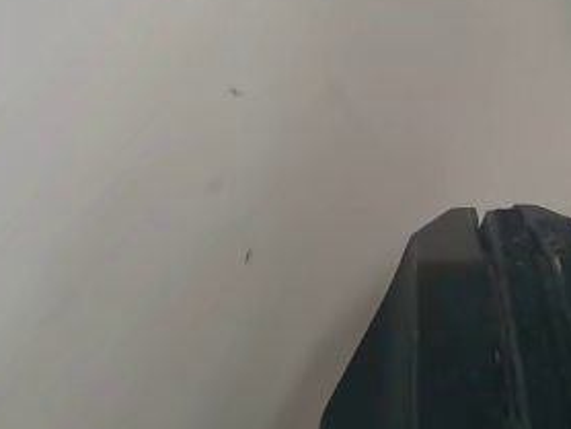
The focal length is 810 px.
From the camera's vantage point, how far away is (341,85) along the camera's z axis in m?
0.136

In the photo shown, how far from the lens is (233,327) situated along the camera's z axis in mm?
121

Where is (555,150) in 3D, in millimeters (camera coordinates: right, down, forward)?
(44, -10, 128)

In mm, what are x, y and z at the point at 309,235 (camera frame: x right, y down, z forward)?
(4, 3, 126)

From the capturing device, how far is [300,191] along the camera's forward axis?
0.422 feet

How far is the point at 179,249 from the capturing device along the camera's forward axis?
127 millimetres

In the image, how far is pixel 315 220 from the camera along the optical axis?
126mm

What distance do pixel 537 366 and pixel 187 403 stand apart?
0.217 feet

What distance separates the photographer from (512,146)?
12.9 centimetres

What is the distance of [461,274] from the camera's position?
73 millimetres

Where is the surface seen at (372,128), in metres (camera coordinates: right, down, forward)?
(0.014, -0.014, 0.132)

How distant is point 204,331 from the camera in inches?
4.77

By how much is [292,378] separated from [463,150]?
45 mm

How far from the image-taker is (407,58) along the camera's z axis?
137 millimetres
